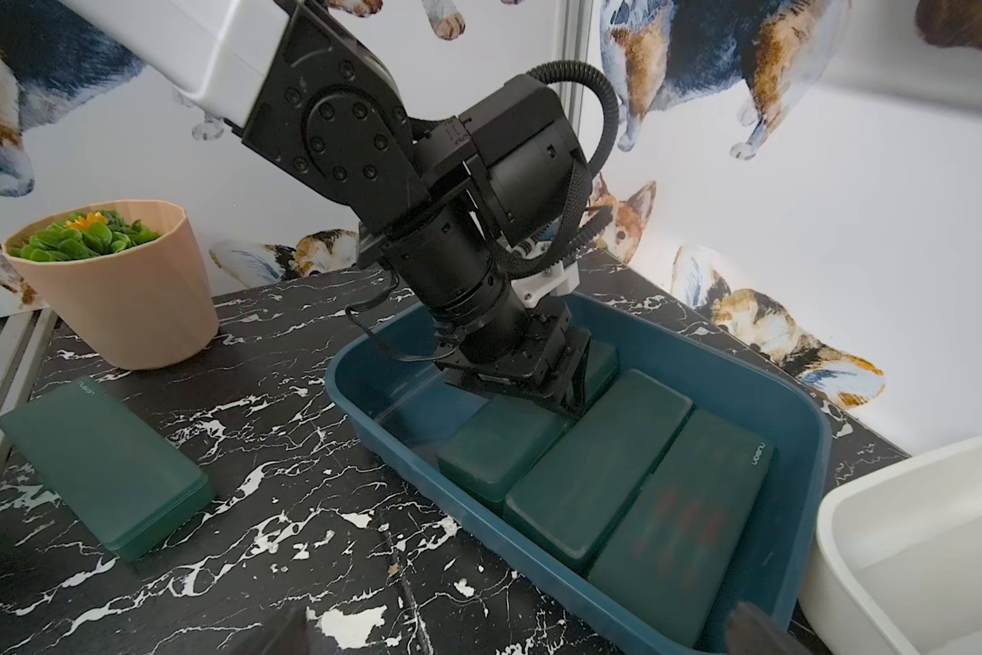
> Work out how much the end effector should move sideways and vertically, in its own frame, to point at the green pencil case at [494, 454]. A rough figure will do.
Left: 0.02 m; down: 0.10 m
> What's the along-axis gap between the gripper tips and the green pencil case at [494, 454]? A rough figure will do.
0.20 m
